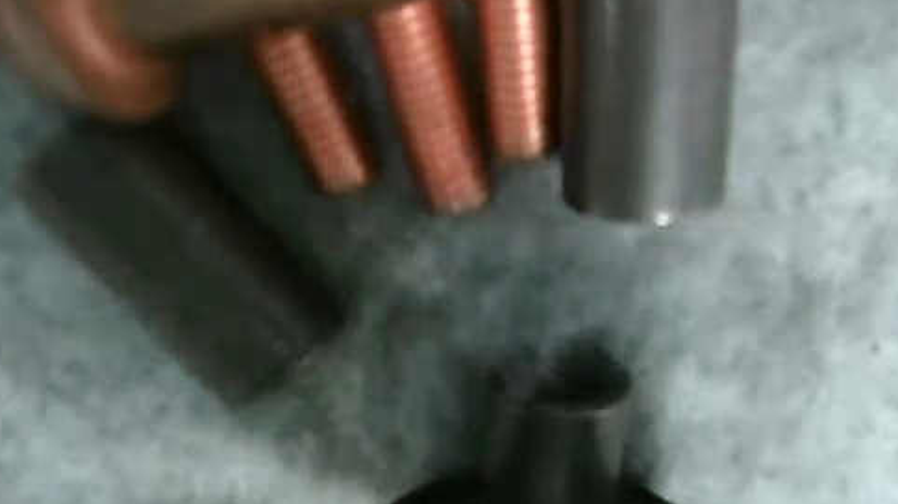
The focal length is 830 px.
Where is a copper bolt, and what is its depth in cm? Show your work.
Pixel: (413, 39)
Edge pixels: (404, 5), (457, 211)
Size in pixels = √((457 - 404)² + (211 - 5)²) = 213 px
Physical size ≈ 2.2 cm
Depth = focal length · physical size / size in pixels = 830 · 2.2 / 213 = 8.6 cm
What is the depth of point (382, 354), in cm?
11.3
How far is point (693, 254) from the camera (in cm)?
10.3
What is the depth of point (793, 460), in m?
0.115
